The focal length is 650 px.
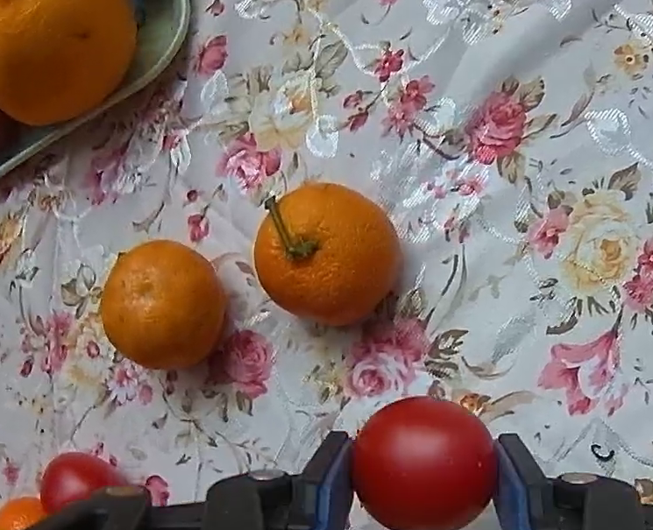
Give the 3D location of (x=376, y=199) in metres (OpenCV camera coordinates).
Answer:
(0.016, -0.022, 0.213)

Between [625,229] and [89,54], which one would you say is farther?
[89,54]

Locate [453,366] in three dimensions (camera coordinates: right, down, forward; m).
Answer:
(0.038, 0.031, 0.195)

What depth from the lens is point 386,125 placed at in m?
0.214

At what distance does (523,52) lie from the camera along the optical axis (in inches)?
7.93

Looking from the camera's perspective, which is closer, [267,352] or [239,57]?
[267,352]

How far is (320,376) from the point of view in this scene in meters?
0.210

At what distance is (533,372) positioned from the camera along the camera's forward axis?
187 mm

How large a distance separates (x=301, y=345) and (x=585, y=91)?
0.125 m

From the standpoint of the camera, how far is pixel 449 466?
117mm

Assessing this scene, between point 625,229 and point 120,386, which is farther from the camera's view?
point 120,386

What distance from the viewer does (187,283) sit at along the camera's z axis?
0.203 meters

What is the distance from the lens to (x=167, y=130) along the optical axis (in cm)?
25.0

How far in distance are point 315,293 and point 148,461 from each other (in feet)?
0.325

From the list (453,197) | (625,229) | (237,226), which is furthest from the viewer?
(237,226)

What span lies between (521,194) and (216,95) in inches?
4.68

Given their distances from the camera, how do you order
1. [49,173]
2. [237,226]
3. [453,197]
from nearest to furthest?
[453,197]
[237,226]
[49,173]

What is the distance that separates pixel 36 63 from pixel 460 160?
0.155 meters

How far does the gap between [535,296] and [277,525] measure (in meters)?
0.124

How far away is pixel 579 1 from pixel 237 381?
174 mm

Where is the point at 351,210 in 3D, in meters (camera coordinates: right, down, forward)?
(0.007, -0.016, 0.189)

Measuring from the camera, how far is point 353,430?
203mm

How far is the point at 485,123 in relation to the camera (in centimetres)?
20.5
